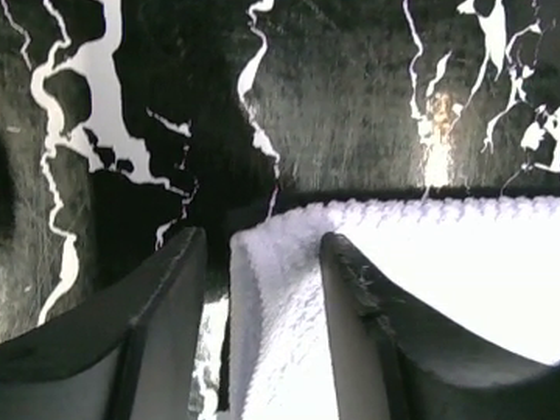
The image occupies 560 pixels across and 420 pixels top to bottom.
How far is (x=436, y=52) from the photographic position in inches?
6.09

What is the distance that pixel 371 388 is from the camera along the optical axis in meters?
0.083

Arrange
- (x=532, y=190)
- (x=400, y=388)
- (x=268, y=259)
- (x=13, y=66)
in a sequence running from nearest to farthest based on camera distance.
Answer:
(x=400, y=388) → (x=13, y=66) → (x=268, y=259) → (x=532, y=190)

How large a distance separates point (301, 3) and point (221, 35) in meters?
0.021

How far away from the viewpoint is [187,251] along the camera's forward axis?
5.06 inches

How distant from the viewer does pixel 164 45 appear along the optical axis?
0.137 m

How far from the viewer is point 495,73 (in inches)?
6.33

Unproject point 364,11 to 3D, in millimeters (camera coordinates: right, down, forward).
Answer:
(21, -49, 146)

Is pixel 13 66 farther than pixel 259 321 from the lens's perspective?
No

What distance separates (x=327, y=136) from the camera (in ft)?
0.505

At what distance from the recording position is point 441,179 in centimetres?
16.6

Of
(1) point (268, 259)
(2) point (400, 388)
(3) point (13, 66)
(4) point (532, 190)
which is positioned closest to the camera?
(2) point (400, 388)

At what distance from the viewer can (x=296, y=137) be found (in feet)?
0.498

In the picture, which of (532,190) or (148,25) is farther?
(532,190)

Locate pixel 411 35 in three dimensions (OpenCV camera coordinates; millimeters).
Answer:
(33, -44, 151)

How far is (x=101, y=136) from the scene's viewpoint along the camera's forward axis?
0.139 metres

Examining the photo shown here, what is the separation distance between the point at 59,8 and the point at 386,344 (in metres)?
0.099

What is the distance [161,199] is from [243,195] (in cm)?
2.0

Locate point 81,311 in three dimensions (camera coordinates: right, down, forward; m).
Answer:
(-0.030, 0.015, 0.093)

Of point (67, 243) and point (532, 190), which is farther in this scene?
point (532, 190)

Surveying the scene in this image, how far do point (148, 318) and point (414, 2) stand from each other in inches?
4.10

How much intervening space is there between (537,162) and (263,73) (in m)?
0.084

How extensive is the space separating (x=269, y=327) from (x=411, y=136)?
2.43 inches
